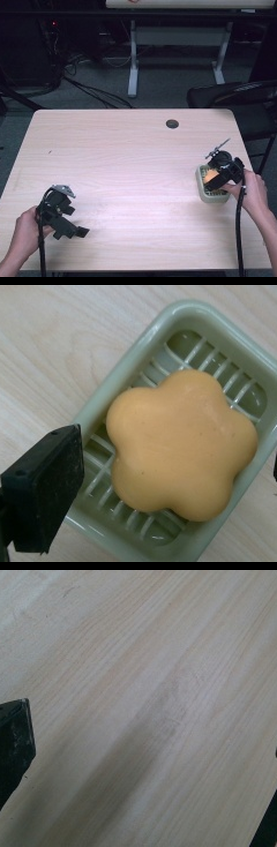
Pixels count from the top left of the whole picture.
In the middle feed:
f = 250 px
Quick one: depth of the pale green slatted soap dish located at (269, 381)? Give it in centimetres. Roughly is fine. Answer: 13 centimetres
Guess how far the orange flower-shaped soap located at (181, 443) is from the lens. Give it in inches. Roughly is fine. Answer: 4 inches
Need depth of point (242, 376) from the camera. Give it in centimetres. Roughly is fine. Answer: 13 centimetres
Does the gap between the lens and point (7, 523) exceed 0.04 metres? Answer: yep
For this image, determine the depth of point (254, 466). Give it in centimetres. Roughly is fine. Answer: 12 centimetres
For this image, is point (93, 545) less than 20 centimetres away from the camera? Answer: yep
